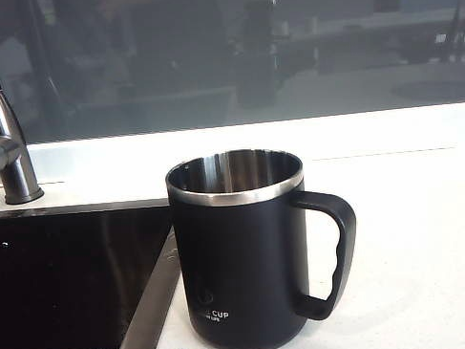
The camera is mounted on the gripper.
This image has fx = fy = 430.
Confirm or deny: the mug at (243, 250) is wider than 5 cm. Answer: Yes.
Now determine: the sink at (29, 279) or the mug at (243, 250), which is farther from the camera? Answer: The sink.
Any idea how far the sink at (29, 279) is from the mug at (243, 250)? Round it. Answer: 39 cm.
